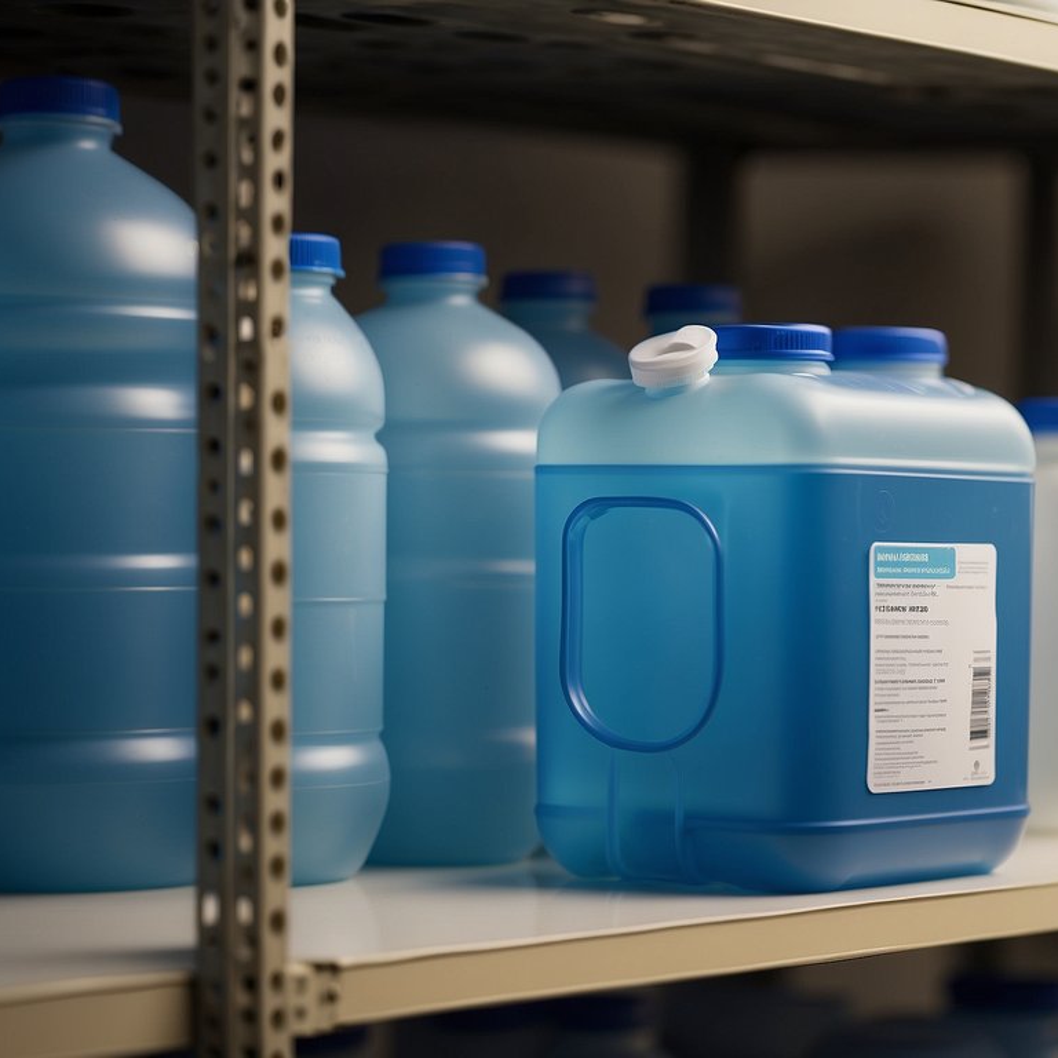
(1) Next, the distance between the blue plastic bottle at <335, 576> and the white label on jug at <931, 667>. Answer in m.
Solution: 0.3
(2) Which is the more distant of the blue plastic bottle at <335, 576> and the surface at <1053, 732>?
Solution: surface at <1053, 732>
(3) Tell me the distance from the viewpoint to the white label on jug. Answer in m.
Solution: 1.7
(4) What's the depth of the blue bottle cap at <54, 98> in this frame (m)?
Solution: 1.6
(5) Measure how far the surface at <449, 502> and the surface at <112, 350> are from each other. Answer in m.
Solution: 0.2
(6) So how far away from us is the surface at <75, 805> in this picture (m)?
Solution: 1.6
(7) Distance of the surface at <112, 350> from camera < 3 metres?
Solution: yep
